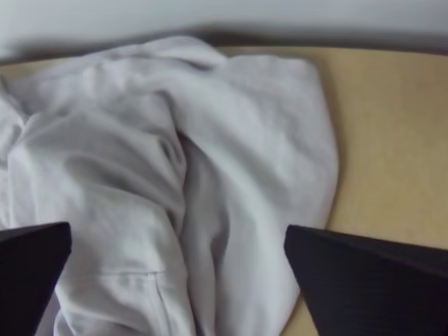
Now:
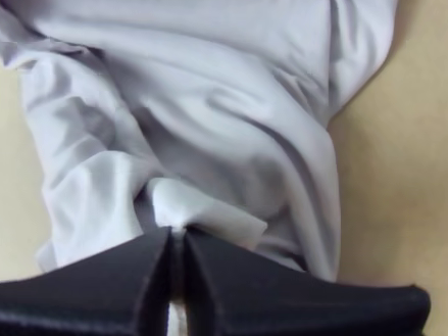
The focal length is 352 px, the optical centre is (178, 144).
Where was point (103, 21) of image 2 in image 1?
out of view
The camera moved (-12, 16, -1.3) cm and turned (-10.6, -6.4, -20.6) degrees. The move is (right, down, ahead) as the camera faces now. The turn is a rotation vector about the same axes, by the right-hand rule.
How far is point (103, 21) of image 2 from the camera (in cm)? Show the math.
Same point in image 1: out of view, so can't triangulate
Depth by eye ~ 24.9 cm
